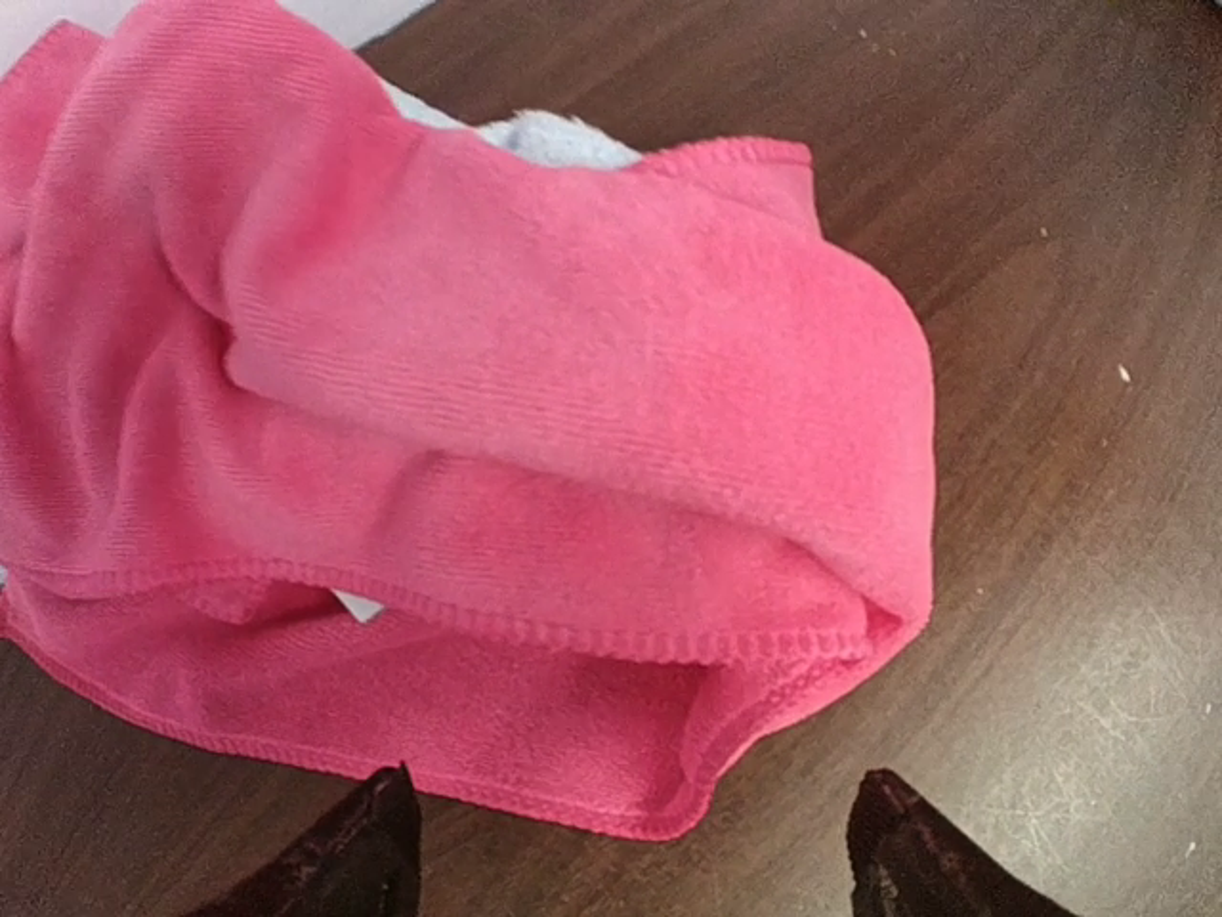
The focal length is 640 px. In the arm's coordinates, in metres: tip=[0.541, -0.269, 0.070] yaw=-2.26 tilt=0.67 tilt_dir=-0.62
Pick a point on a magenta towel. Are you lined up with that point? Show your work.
Magenta towel: at (600, 421)
Spot straight below the gripper: (646, 754)
Error right in the picture ≈ -0.004 m
Error up in the picture ≈ 0.058 m
Picture right, in the arm's axes = (cos(yaw), sin(yaw)) = (cos(-2.26), sin(-2.26)) = (-0.636, -0.772)
Picture up, in the arm's axes = (-sin(yaw), cos(yaw)) = (0.772, -0.636)
Move = error right × picture right + error up × picture up = -0.004 × (-0.636, -0.772) + 0.058 × (0.772, -0.636) = (0.047, -0.034) m
New position = tip + move = (0.541, -0.269) + (0.047, -0.034) = (0.588, -0.303) m
Distance to move = √(0.047² + (-0.034)²) = 0.058 m
Lined up (within 0.02 m)? 0.058 ≥ 0.02, so no
